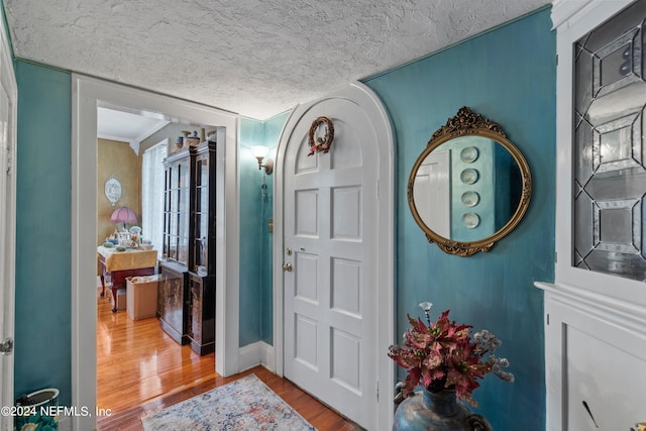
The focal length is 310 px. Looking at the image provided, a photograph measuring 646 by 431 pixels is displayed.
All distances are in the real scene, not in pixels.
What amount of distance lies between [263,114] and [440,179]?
1708 mm

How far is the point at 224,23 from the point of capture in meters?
1.43

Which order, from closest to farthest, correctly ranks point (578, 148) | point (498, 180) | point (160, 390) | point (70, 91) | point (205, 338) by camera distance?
point (578, 148) < point (498, 180) < point (70, 91) < point (160, 390) < point (205, 338)

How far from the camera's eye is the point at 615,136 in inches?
41.7

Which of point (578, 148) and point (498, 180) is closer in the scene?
point (578, 148)

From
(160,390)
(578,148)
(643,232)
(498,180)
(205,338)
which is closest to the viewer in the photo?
(643,232)

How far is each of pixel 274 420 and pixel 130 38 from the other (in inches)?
94.6

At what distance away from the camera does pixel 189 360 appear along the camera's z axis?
289 centimetres

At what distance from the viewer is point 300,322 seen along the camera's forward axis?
2.48 metres

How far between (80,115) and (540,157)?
2576mm

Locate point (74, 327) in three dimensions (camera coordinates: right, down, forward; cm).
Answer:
(-157, 71, 194)

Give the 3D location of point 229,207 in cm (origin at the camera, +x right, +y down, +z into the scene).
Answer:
(-80, -7, 264)

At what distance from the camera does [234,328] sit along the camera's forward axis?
2.66 m

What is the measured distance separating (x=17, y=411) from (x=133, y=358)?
1.29 meters

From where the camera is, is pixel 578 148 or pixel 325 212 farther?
pixel 325 212

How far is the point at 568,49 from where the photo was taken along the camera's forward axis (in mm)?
1216

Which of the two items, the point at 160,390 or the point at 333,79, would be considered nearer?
the point at 333,79

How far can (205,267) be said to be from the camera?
2.97m

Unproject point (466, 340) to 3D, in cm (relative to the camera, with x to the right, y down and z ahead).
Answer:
(56, 49, 120)

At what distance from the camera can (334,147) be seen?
7.25ft

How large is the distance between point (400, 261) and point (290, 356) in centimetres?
135

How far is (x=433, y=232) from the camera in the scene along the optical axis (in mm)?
1660

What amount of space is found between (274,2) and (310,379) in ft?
7.89
